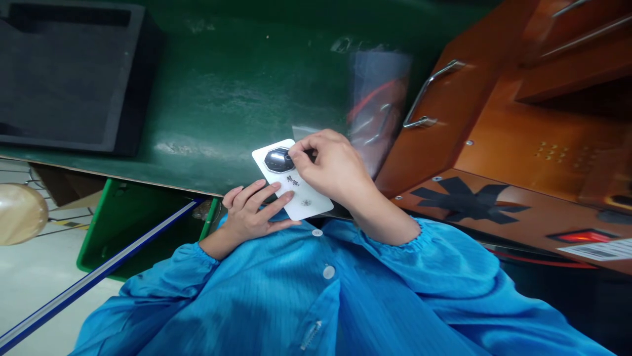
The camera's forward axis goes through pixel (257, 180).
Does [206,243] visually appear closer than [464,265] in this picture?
No

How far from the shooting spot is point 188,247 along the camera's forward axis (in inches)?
12.21

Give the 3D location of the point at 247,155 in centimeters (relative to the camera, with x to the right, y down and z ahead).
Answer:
(-1.7, -5.3, 25.8)

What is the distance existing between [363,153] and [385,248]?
0.675 feet

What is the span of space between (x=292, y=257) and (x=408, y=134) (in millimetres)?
292

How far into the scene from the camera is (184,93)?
0.874ft

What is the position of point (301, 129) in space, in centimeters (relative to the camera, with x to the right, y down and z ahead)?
(7.1, -10.9, 25.7)

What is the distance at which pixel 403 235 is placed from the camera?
0.556 ft

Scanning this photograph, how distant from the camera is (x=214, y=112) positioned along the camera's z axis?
263 mm

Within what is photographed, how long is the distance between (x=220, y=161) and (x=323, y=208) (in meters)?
0.198

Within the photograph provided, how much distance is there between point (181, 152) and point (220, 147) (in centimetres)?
6.6

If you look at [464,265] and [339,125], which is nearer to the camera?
[464,265]

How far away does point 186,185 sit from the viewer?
264 millimetres

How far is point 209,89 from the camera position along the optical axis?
0.267 metres

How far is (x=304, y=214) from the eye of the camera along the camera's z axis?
0.259m

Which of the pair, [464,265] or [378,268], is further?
[378,268]

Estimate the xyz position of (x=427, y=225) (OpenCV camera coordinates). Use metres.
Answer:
(0.203, 0.072, 0.190)

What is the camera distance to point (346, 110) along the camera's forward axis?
259 millimetres

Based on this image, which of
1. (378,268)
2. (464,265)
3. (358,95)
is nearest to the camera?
(464,265)

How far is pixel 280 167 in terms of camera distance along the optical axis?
0.256m

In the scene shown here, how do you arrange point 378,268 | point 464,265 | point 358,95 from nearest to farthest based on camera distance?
1. point 464,265
2. point 378,268
3. point 358,95

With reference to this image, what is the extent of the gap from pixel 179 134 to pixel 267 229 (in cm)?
26.1

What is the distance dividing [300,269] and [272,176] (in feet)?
0.592
